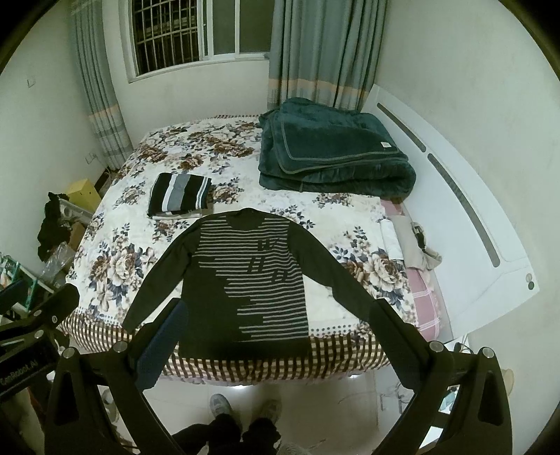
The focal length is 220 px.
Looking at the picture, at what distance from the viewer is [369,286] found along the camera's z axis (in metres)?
0.764

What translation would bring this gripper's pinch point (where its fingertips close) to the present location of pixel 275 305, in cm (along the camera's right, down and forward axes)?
(-0.7, 21.1, 58.1)

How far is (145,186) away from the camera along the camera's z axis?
1.055 metres

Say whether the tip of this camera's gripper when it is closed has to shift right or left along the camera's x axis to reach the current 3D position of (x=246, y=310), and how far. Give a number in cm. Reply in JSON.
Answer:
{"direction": "left", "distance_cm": 10.8}

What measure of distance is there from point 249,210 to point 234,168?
13.19 inches

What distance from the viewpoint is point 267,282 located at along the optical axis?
0.762 metres

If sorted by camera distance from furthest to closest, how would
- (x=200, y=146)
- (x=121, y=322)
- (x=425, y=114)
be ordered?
(x=200, y=146) > (x=425, y=114) > (x=121, y=322)

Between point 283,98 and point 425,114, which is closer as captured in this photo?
point 425,114

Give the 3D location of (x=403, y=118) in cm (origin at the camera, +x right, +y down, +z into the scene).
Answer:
(80.2, -73.4, 103.4)

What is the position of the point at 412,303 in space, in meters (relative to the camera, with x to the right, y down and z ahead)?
(0.543, 0.282, 0.704)

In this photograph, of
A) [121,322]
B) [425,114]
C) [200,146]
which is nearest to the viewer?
[121,322]

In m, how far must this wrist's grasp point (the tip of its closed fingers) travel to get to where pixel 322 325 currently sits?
0.629

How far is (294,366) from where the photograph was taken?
590mm

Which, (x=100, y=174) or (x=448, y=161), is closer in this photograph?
(x=448, y=161)

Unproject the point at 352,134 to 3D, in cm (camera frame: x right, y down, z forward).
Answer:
(38.0, -50.0, 94.5)

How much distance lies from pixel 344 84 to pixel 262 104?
74.5 centimetres

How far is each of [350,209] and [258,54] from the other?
1.521 m

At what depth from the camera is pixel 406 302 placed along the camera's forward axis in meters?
0.709

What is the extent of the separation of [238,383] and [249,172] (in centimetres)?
100.5

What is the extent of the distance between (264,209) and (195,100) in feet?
4.611

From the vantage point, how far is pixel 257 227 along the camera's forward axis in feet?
3.007

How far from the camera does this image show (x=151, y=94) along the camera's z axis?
1.411 m

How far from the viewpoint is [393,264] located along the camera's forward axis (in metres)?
0.825

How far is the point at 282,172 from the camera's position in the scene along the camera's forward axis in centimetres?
95.8

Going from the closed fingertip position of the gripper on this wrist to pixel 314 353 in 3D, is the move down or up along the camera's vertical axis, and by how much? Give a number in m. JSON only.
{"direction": "down", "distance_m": 0.352}

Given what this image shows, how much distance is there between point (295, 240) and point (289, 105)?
2.928ft

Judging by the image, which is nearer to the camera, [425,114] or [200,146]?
[425,114]
